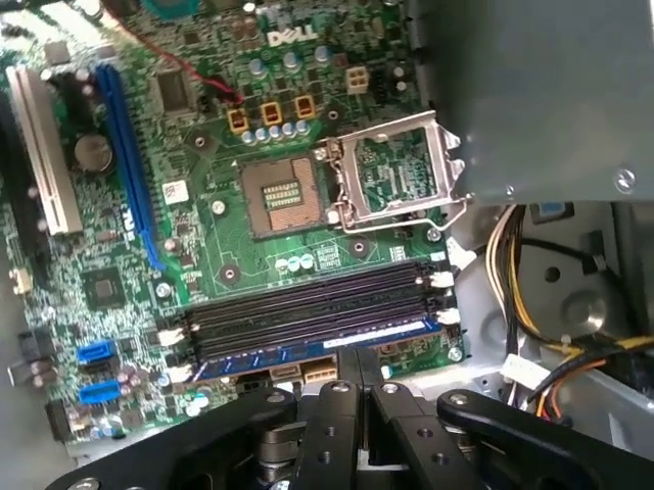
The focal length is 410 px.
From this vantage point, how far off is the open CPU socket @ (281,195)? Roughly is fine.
approx. 9 inches

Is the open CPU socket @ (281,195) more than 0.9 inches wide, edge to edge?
yep

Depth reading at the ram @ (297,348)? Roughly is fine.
approx. 9 inches

